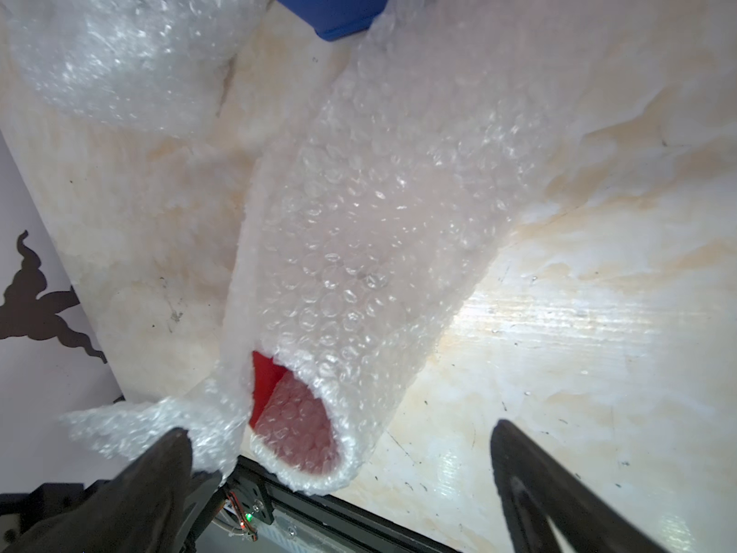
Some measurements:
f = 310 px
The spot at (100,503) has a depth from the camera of 6.3 cm.
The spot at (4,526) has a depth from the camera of 14.7 cm.
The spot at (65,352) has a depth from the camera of 52.0 cm.
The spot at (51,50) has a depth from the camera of 12.6 cm.
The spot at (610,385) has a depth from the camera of 16.6 cm.
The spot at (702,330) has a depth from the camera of 14.3 cm.
